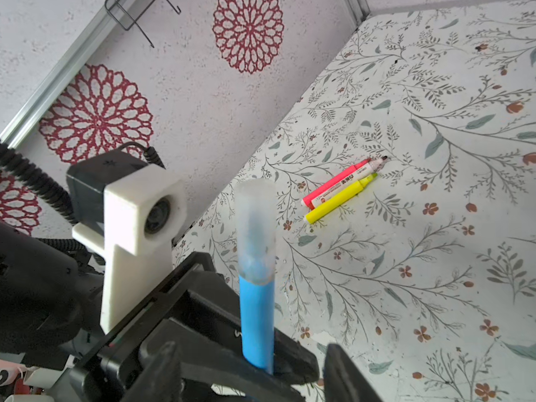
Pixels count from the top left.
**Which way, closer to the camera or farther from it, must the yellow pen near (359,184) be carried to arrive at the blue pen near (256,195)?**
closer

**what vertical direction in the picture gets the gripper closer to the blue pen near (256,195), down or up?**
up

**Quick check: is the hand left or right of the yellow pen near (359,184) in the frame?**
left

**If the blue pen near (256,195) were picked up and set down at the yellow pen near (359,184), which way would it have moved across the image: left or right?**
right

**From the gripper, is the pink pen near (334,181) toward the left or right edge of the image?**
right

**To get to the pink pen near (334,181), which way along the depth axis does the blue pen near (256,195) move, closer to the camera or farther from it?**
farther

